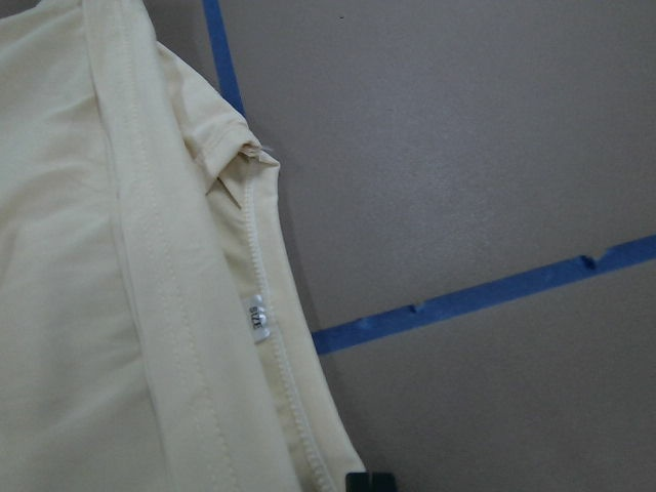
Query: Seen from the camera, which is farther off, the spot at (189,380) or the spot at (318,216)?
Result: Probably the spot at (318,216).
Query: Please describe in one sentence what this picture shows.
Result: A cream-coloured fabric item with visible stitching and a small tag lies on a plain greyish-brown surface marked with strips of blue tape.
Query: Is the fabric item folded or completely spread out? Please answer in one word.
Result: Folded
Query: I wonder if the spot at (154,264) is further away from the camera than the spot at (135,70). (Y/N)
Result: N.
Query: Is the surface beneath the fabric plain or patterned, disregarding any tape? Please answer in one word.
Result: Plain
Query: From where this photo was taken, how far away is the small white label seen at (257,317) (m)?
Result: Depth: 0.200 metres.
